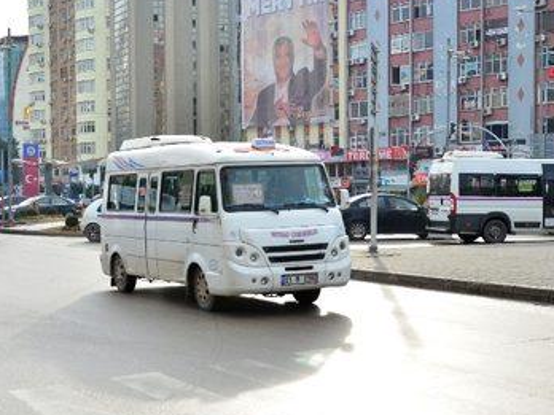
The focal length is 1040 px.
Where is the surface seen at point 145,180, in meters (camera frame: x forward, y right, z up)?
(15.54, -1.96, 0.40)

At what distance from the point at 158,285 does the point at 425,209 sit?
17.2 metres

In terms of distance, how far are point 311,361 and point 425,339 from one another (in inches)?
74.7

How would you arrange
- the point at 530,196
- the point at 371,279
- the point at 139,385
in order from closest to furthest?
1. the point at 139,385
2. the point at 371,279
3. the point at 530,196

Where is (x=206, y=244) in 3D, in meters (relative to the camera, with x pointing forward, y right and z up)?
(13.59, -0.93, -0.48)

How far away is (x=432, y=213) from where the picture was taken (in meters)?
31.5

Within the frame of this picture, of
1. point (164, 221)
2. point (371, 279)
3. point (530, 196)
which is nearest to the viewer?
point (164, 221)

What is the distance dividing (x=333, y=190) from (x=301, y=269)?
1.67m

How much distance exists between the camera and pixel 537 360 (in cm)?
964

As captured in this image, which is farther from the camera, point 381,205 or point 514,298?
point 381,205

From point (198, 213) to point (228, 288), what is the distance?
1.25 metres

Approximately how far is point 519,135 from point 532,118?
154cm

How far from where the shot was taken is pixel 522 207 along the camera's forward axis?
31.1 metres

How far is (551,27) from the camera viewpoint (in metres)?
76.2

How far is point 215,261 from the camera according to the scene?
43.8ft

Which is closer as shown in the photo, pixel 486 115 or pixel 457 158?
pixel 457 158

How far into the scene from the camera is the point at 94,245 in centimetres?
3045

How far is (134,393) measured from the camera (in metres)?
8.16

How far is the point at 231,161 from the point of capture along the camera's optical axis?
44.7 ft

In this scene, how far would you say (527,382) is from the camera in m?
8.52

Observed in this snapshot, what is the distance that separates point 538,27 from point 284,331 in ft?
228

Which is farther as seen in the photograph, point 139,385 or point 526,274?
point 526,274

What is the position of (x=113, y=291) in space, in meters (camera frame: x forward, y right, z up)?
(16.45, -2.59, -1.34)
